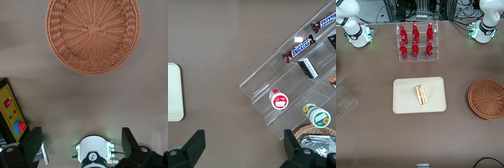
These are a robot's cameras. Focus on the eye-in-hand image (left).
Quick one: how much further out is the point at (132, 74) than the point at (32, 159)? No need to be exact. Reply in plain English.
The depth gap between the point at (32, 159) and the farther point at (132, 74) is 41 centimetres.
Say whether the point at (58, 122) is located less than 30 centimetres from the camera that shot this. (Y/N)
N
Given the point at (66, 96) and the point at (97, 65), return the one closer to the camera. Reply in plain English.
In the comparison between the point at (66, 96) and the point at (97, 65), the closer to the camera is the point at (97, 65).
